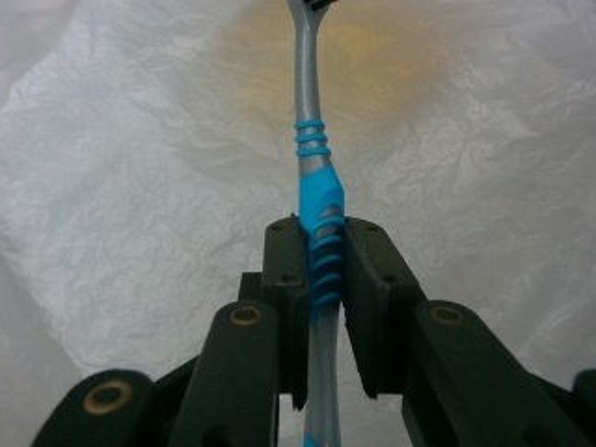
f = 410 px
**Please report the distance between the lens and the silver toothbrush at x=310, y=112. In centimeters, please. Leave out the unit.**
10.7

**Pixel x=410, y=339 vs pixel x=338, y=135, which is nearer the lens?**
pixel x=410, y=339

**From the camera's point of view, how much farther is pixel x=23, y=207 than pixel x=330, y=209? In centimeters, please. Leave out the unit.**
6.7

